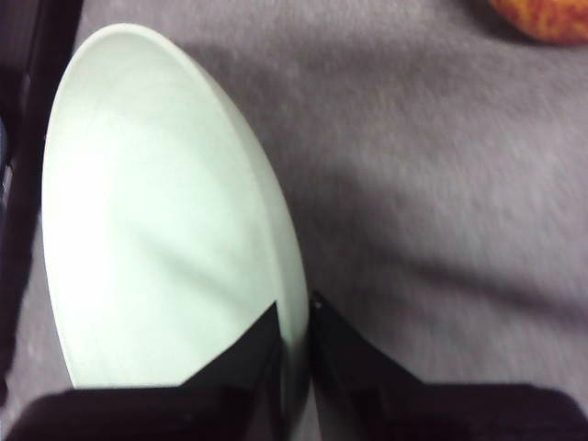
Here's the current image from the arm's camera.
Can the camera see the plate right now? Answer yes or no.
yes
